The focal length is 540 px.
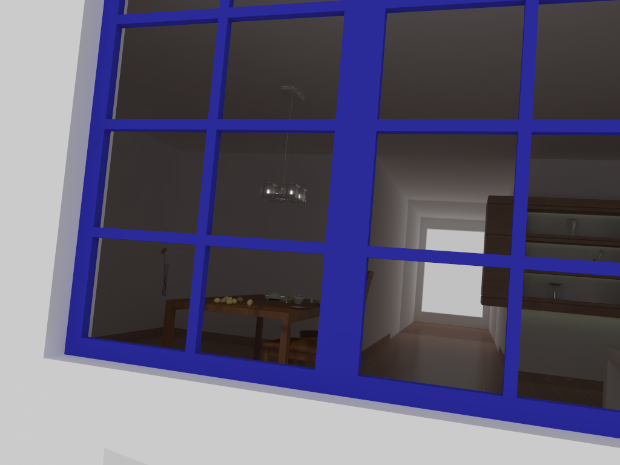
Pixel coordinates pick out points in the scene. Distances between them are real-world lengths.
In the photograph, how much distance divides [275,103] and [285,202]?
2199mm

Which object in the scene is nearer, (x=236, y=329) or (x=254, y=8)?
(x=254, y=8)

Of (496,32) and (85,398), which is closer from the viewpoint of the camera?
(85,398)

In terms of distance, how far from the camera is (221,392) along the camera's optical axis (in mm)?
1392

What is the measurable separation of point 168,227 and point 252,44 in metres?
4.05

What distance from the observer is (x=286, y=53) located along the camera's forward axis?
3.71m

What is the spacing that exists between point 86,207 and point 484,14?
2364mm

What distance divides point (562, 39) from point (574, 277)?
11.2ft

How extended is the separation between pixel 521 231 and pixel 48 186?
1.34 meters

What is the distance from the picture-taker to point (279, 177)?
6.99 metres

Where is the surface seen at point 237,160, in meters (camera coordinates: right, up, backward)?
(-0.98, 0.97, -7.18)

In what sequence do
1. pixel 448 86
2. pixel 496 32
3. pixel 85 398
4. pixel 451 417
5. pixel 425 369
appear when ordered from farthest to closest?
pixel 425 369, pixel 448 86, pixel 496 32, pixel 85 398, pixel 451 417

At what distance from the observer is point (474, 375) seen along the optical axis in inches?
238

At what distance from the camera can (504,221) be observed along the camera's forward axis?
5.81 m

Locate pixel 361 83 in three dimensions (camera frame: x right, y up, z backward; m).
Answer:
(0.14, 0.40, -1.45)

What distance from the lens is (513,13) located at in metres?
2.91

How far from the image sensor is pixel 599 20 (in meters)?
2.90

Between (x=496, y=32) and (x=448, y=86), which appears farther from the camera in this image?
(x=448, y=86)

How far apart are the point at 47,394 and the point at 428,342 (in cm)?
779

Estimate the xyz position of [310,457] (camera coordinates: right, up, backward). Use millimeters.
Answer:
(2, -549, -1312)

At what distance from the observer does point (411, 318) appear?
1219 centimetres

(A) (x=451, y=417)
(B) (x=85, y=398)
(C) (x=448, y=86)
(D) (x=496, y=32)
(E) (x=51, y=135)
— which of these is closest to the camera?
(A) (x=451, y=417)

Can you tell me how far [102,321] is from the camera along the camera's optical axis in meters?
5.98
